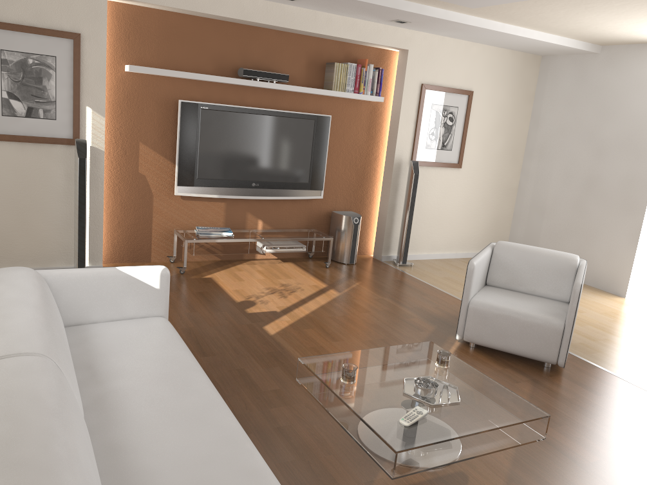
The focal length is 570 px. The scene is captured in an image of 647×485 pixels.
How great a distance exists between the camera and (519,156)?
7.16 m

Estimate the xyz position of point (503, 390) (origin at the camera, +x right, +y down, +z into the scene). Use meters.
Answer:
(0.91, 0.76, 2.91)

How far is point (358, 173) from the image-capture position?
6.39 m

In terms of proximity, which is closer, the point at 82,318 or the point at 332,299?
the point at 82,318

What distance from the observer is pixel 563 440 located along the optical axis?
10.1ft

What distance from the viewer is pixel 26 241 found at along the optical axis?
4.72m

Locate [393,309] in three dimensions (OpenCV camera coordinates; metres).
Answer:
(0.60, 0.57, 4.91)

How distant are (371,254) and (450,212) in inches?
42.6

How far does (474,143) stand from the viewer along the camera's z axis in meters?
6.76

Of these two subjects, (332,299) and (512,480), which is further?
(332,299)

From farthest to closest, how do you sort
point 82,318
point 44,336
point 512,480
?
point 82,318 > point 512,480 > point 44,336

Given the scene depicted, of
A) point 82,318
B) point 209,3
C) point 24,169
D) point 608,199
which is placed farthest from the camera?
point 608,199

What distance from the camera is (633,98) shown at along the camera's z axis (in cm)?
592

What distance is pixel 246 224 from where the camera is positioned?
5.90 meters

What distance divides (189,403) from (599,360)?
3.25 meters

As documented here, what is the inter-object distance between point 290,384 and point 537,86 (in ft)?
17.5

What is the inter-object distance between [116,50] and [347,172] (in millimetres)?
2627

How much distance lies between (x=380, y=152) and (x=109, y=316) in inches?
161

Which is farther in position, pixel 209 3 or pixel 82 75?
pixel 209 3

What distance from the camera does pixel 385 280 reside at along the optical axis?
5739 millimetres

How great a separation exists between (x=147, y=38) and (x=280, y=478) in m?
4.02

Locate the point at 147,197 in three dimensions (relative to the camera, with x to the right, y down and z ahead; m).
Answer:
(-1.66, -0.42, 5.35)

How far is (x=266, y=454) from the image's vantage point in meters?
2.67
